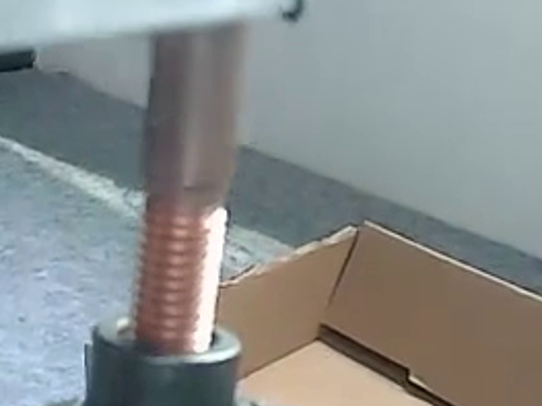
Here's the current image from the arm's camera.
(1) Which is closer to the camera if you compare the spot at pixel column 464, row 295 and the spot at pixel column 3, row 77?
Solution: spot at pixel column 464, row 295
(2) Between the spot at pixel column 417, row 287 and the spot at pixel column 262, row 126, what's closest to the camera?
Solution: spot at pixel column 417, row 287
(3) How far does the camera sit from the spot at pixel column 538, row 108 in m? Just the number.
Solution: 0.498
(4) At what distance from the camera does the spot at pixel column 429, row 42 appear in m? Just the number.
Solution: 0.531
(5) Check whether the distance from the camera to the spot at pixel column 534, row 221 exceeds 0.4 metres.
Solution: yes
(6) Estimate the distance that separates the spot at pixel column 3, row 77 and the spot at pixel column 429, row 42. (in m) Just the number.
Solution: 0.380
